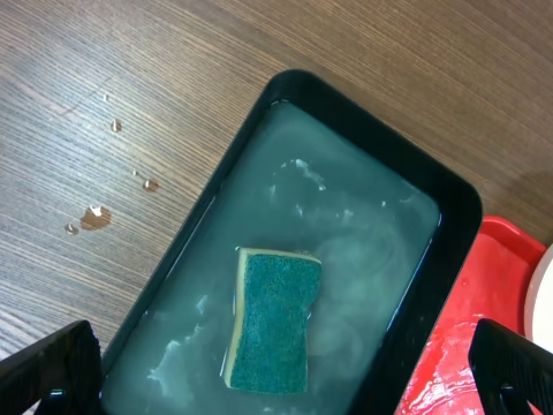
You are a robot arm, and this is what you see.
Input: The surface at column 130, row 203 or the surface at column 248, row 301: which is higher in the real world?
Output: The surface at column 248, row 301.
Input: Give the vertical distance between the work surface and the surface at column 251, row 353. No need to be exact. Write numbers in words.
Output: One inch.
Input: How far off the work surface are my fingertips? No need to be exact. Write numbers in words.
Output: Seven inches.
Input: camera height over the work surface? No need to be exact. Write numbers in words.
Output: Eleven inches.
